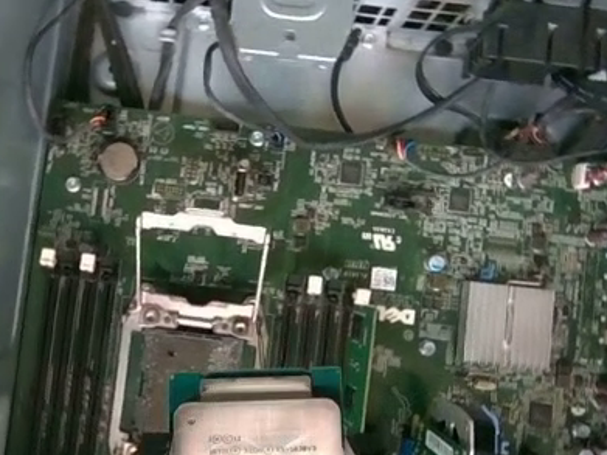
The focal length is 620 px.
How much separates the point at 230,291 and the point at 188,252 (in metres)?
0.030

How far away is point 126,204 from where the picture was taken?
12.51 inches

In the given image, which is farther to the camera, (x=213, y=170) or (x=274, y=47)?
(x=213, y=170)

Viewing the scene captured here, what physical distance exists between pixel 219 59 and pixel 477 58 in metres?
0.138

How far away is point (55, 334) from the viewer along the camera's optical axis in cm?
30.9

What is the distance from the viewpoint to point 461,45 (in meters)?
0.358

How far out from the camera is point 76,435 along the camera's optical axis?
1.008 ft

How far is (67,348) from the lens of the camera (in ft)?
1.012

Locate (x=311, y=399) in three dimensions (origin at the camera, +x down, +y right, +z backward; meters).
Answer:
(0.045, 0.002, -0.164)

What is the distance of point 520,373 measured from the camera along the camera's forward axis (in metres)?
0.334

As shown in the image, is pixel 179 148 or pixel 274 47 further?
pixel 179 148

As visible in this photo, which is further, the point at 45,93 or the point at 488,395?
the point at 488,395

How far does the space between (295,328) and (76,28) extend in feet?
0.678

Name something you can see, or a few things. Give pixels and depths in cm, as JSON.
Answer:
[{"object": "cpu cover", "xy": [202, 255], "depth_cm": 32.1}, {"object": "green motherboard", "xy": [415, 225], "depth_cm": 33.3}, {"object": "finned heatsink", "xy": [505, 325], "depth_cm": 32.6}]

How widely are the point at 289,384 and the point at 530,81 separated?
19.6cm

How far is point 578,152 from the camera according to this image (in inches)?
13.34

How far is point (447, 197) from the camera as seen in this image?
13.22 inches

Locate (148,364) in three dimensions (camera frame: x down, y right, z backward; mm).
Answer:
(71, -80, -312)
